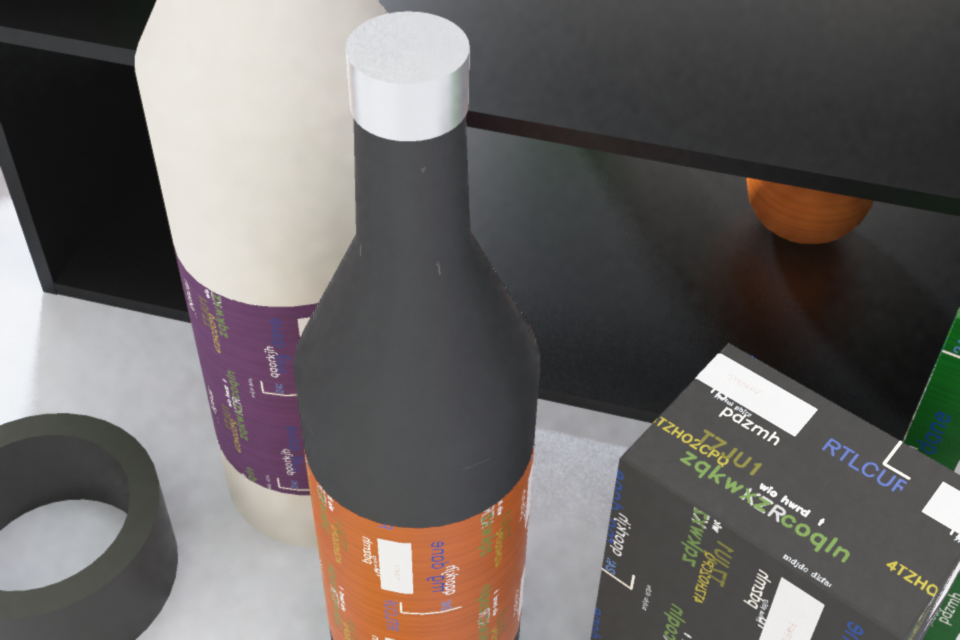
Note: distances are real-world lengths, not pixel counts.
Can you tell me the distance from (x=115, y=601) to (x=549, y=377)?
0.23 metres

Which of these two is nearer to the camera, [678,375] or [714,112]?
[714,112]

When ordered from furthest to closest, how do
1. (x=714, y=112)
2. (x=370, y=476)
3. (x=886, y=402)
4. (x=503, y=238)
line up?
(x=503, y=238) > (x=886, y=402) > (x=714, y=112) > (x=370, y=476)

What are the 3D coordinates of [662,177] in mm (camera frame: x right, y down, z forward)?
(104, -81, 724)

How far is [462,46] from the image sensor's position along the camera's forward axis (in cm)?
30.8

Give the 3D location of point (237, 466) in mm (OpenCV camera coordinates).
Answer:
(-103, 62, 537)

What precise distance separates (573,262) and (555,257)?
0.01 metres

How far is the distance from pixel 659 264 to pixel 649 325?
4.5 cm

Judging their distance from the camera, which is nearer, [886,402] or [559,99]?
[559,99]

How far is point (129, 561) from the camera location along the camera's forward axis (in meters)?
0.50

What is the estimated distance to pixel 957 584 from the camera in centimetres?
48.9

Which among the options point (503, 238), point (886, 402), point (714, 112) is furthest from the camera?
point (503, 238)

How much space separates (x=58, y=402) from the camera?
0.62 metres

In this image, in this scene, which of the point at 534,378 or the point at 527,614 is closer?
the point at 534,378

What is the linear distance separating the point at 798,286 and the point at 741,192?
76mm

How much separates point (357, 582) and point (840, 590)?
0.16m

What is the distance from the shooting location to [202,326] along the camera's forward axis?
478 millimetres

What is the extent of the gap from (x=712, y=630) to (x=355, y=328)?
0.16 meters

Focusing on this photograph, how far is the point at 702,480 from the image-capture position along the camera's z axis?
1.277 feet

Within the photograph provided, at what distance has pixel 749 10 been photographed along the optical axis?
556 mm

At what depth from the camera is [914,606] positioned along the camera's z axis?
361mm

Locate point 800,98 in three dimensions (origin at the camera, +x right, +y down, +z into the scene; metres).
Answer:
(0.130, -0.090, 0.514)

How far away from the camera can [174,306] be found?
649mm
